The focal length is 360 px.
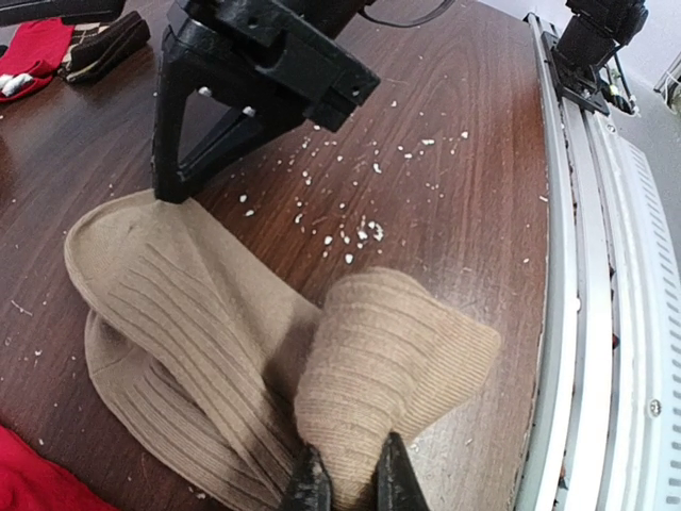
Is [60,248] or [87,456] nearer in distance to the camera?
[87,456]

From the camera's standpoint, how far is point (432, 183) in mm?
195

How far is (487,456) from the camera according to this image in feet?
0.419

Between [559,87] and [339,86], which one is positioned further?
[559,87]

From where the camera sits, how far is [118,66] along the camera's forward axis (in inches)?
8.48

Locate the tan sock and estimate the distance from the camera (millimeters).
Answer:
[202,309], 131 millimeters

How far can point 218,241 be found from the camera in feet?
0.494

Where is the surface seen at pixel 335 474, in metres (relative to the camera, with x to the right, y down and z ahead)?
(-0.003, 0.046, 0.071)

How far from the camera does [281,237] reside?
163 millimetres

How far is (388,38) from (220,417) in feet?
1.056

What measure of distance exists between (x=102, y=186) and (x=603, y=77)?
55.7 cm

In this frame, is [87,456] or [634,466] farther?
[634,466]

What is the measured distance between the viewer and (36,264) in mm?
133

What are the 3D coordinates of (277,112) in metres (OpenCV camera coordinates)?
(-0.030, -0.062, 0.134)

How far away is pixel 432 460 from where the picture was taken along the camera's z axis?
0.125 meters

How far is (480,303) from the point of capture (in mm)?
162

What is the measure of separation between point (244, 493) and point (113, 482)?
0.178 feet

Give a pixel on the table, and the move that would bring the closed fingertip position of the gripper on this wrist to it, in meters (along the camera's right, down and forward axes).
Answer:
(458, 213), offset (0.058, -0.081, 0.094)

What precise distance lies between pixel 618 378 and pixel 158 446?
8.78 inches
